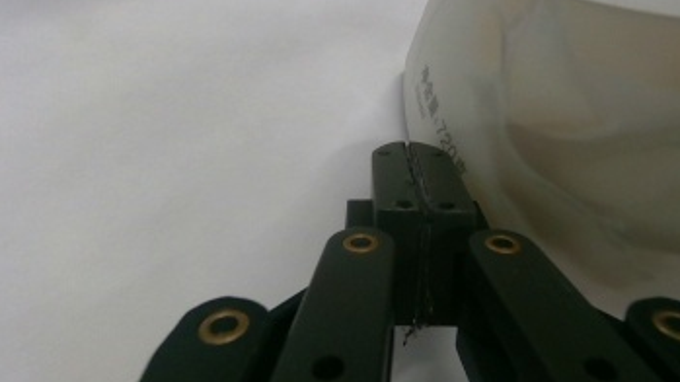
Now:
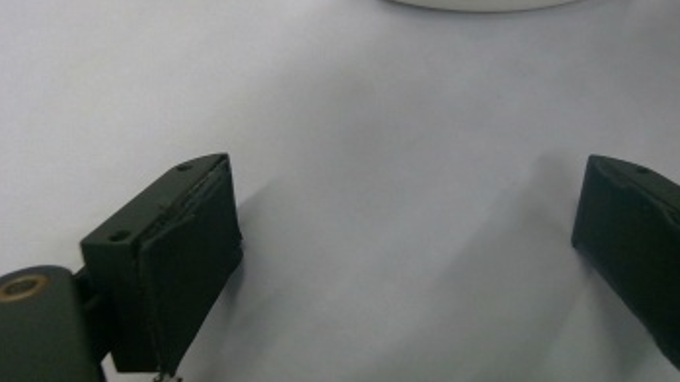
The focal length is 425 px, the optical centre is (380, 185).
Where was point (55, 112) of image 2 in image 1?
[169, 223]
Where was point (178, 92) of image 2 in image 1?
[311, 217]
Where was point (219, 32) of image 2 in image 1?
[353, 146]
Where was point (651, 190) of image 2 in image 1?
on the gripper
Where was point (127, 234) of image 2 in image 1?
on the gripper
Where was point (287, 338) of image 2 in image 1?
out of view
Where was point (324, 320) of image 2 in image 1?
out of view
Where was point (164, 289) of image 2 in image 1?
on the gripper
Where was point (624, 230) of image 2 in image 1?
on the gripper
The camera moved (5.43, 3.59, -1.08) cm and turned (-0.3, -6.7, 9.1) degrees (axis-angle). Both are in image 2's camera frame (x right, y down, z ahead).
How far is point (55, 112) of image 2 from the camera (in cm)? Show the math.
Same point in image 1: (169, 223)
Lens distortion: small
Corrected for the turn = (169, 223) rotated by (0.3, 6.7, -9.1) degrees = (236, 246)
Parallax in x = 236 - 55 = 181 px
Pixels from centre = 236 - 380 = -144 px
Depth = (focal length · move right - pixels from centre · move ahead) / parallax = (425 · 5.43 - (-144) · (-1.08)) / 181 = (2307.75 - 155.52) / 181 = 2152.23 / 181 = 11.9 cm
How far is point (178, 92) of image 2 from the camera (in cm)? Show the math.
Same point in image 1: (311, 217)
Lens distortion: small
Corrected for the turn = (311, 217) rotated by (0.3, 6.7, -9.1) degrees = (367, 221)
Parallax in x = 367 - 178 = 189 px
Pixels from centre = 367 - 380 = -13 px
Depth = (focal length · move right - pixels from centre · move ahead) / parallax = (425 · 5.43 - (-13) · (-1.08)) / 189 = (2307.75 - 14.04) / 189 = 2293.71 / 189 = 12.1 cm
